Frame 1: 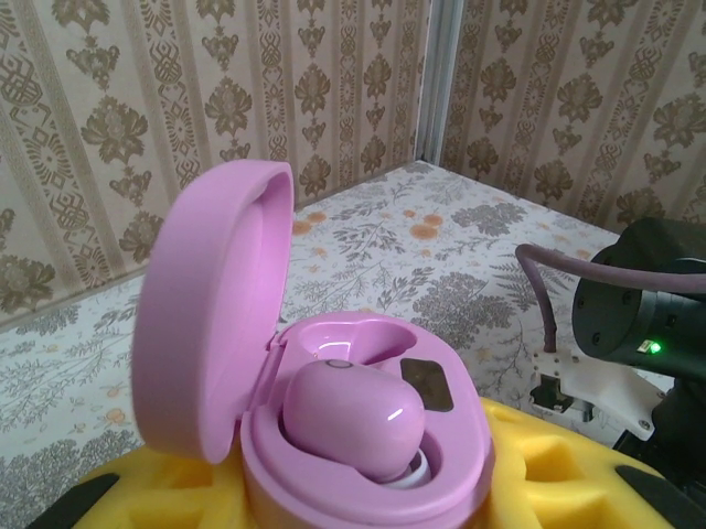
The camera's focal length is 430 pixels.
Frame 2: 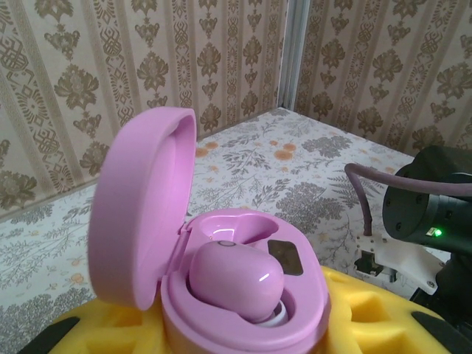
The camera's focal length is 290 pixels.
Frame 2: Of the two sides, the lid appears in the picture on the left.
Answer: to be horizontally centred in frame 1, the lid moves right.
